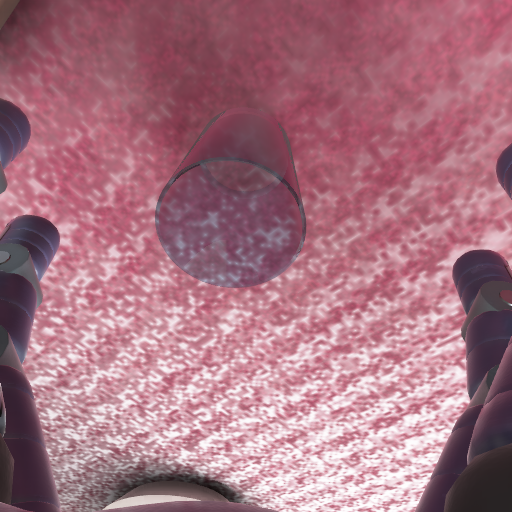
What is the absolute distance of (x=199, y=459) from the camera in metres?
0.48

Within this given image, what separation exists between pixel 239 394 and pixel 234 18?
1.067ft

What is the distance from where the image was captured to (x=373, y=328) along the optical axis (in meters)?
0.35

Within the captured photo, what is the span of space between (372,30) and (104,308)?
286 millimetres

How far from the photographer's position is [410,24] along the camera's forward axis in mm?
225

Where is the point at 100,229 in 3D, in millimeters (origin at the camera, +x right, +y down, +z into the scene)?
(-116, -20, 310)

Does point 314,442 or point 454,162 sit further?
point 314,442

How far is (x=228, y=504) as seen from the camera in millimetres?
39

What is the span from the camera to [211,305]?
0.35 meters

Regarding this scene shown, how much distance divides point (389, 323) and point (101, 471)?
40.0 cm

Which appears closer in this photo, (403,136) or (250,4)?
(250,4)

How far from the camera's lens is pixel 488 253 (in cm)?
15.7

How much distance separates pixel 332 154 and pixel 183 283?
15.4 centimetres

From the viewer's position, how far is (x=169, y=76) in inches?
9.69

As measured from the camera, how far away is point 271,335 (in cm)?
36.4

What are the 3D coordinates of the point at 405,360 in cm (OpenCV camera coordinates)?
(13.4, 9.4, 37.4)

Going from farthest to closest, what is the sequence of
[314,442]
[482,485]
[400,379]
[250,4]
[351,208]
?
[314,442] > [400,379] > [351,208] > [250,4] > [482,485]

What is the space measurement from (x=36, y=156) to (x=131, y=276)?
110 millimetres

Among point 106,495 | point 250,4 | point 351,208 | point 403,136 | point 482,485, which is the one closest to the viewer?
point 482,485

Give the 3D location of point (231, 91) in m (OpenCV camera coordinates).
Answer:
(-0.015, -0.098, 0.249)

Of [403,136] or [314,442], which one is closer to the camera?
[403,136]

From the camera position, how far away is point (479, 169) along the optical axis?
0.27 meters

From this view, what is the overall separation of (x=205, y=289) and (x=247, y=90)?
0.16 meters
